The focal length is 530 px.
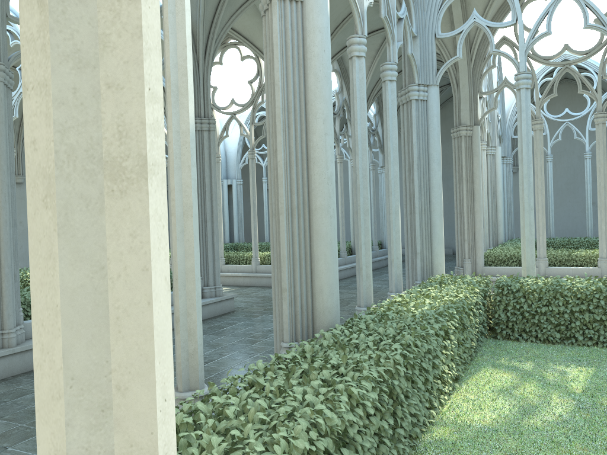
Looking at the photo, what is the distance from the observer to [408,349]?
4056 mm

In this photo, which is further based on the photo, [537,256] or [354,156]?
[537,256]

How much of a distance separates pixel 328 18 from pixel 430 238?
4.95 metres

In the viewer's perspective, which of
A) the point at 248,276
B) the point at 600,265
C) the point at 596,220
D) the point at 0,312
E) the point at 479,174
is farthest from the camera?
the point at 596,220

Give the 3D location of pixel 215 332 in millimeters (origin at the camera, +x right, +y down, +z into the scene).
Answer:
(-1518, 1814, 9063)

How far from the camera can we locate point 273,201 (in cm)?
486

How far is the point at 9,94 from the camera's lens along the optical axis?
7.16 m

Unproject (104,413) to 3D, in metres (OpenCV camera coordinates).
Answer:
(-0.25, 0.23, 0.65)

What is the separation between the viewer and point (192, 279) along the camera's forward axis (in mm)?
3366

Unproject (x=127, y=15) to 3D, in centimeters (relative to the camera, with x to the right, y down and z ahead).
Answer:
(-22, -27, 66)

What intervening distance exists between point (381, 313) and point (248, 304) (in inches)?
285

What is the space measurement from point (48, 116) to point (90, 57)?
90 mm

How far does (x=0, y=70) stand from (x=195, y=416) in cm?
620

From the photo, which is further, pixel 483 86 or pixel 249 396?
pixel 483 86

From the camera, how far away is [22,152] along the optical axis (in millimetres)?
20910

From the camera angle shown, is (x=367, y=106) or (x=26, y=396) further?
(x=367, y=106)

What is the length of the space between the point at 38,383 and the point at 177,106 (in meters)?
2.90

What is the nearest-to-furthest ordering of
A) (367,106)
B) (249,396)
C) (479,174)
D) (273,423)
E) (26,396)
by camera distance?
1. (273,423)
2. (249,396)
3. (26,396)
4. (479,174)
5. (367,106)

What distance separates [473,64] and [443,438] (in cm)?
1079

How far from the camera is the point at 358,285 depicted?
640 cm

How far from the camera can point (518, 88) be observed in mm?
8222

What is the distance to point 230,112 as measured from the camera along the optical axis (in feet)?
53.1

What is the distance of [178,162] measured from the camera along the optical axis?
3.35 metres
